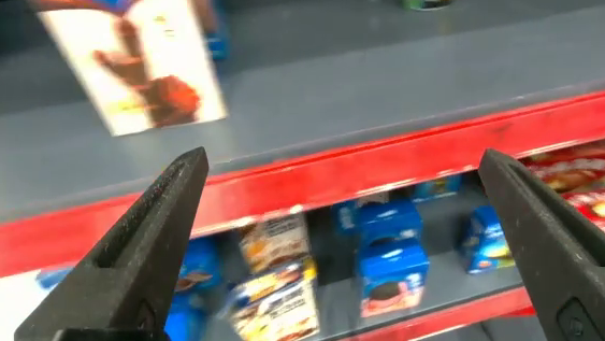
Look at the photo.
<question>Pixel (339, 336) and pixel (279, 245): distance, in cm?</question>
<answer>16.0 cm.</answer>
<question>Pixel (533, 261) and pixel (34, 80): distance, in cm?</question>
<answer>40.6 cm.</answer>
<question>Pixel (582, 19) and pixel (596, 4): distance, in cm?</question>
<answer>3.8 cm.</answer>
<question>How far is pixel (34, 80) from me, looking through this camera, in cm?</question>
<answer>33.4 cm.</answer>
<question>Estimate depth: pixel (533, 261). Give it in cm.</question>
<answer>9.0 cm.</answer>
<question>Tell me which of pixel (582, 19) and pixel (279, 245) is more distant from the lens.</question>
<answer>Pixel (279, 245).</answer>
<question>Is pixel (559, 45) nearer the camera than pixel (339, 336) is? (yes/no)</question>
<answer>Yes.</answer>
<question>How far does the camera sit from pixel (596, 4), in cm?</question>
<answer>33.3 cm.</answer>
